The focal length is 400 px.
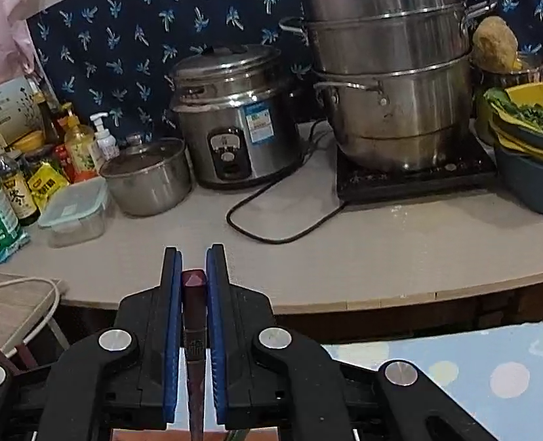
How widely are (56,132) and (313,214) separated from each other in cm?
71.4

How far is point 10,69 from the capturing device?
3.072ft

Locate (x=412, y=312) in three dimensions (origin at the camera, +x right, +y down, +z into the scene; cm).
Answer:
(18.9, 12.5, 51.1)

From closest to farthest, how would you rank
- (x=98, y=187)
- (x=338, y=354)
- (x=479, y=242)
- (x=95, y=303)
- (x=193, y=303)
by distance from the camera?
1. (x=193, y=303)
2. (x=338, y=354)
3. (x=479, y=242)
4. (x=95, y=303)
5. (x=98, y=187)

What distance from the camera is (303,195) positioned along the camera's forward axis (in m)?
0.76

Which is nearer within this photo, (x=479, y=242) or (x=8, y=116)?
(x=479, y=242)

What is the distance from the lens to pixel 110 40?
95.6 centimetres

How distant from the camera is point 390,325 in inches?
20.71

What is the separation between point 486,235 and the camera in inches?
21.20

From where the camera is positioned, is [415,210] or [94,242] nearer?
[415,210]

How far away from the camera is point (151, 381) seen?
0.231ft

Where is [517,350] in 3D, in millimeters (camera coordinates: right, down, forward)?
(293, 160, 396)

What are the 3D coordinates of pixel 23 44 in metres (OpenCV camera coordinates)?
(-0.719, -0.509, 0.950)

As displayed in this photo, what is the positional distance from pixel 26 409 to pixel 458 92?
0.67 m

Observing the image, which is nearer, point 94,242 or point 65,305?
point 65,305

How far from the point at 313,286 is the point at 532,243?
1.069ft

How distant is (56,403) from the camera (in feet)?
0.18

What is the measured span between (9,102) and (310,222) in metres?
0.88

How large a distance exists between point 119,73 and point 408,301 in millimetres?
950

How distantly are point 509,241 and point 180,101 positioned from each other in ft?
2.09

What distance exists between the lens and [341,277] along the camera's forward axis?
0.55m

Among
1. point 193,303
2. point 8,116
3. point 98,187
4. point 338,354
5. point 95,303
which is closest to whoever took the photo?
point 193,303

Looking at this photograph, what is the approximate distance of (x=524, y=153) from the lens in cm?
50.1
